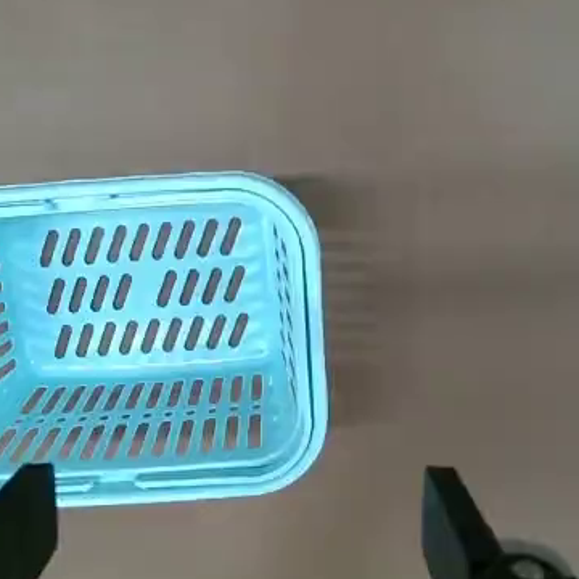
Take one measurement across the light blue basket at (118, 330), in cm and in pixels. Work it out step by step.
Physical size ≈ 23.4 cm
Edge pixels: (79, 182), (97, 503)
Apparent size = √((97 - 79)² + (503 - 182)²) = 322 px
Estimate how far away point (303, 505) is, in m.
0.663
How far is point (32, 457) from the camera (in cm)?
49.8
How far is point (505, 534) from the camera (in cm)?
67.1
